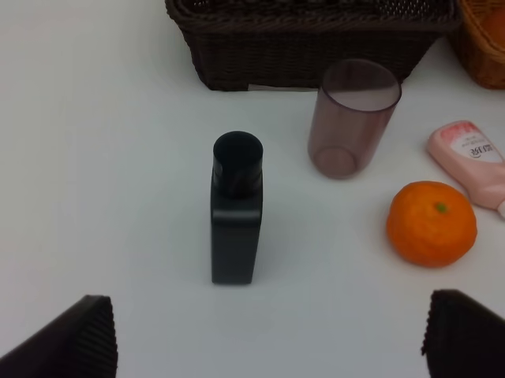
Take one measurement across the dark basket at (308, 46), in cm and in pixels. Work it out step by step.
True size: about 24.2 cm
Edge pixels: (188, 45), (430, 45)
Size in pixels = 430 - 188 = 242 px
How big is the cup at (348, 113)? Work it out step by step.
True size: about 11.4 cm
Edge pixels: (321, 173), (373, 62)
Size in pixels = sqrt((373 - 321)^2 + (173 - 62)^2) = 123 px
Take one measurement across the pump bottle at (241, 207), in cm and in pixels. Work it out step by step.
True size: about 3.2 cm
Edge pixels: (211, 207), (262, 207)
Size in pixels = 262 - 211 = 51 px
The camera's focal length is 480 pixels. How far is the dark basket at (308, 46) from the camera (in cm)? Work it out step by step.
Distance from the camera = focal length * true size / size in pixels = 480 * 24.2 / 242 = 48.0 cm
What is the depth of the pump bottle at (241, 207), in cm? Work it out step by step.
Distance from the camera = focal length * true size / size in pixels = 480 * 3.2 / 51 = 30.1 cm
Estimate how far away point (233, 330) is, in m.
0.374
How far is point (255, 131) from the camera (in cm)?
50.3
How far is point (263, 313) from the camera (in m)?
0.384
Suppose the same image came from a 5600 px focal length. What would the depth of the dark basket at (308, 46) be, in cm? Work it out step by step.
Distance from the camera = focal length * true size / size in pixels = 5600 * 24.2 / 242 = 560.0 cm
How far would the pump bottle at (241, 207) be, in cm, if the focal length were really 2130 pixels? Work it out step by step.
Distance from the camera = focal length * true size / size in pixels = 2130 * 3.2 / 51 = 133.6 cm
